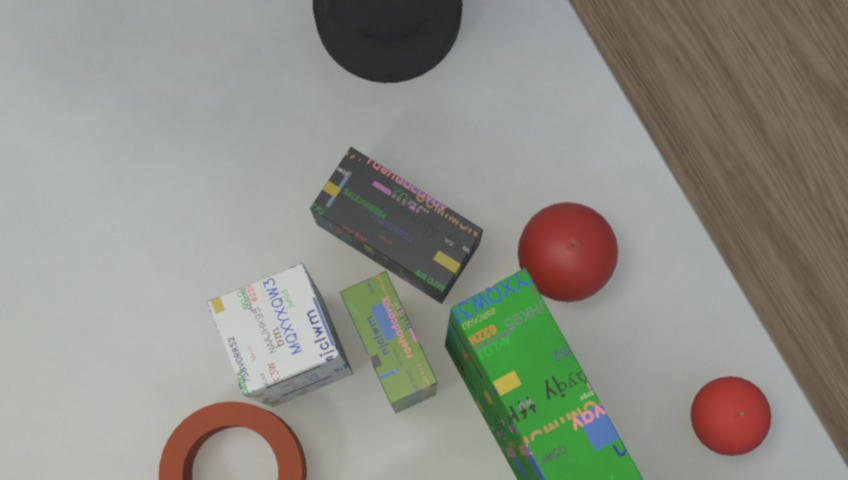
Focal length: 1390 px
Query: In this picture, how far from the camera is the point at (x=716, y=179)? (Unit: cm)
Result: 192.3
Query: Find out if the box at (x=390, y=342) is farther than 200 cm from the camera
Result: No.
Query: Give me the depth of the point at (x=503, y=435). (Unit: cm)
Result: 102.9
